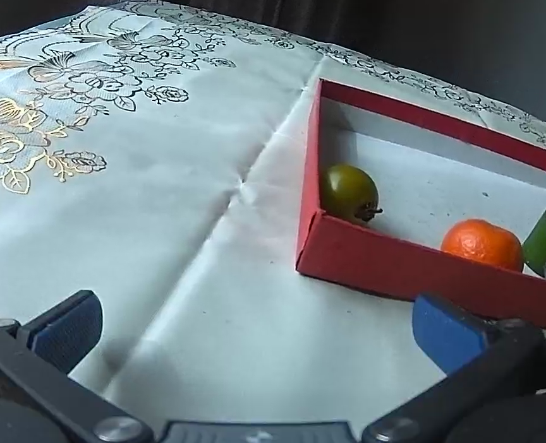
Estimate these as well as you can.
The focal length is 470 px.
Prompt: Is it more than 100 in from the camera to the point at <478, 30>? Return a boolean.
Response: False

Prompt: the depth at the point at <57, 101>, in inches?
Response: 11.4

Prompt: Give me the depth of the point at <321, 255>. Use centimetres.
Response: 20.4

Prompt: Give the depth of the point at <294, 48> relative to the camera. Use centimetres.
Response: 52.4

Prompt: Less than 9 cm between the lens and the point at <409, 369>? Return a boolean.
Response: False

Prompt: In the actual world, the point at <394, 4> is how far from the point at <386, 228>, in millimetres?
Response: 1158

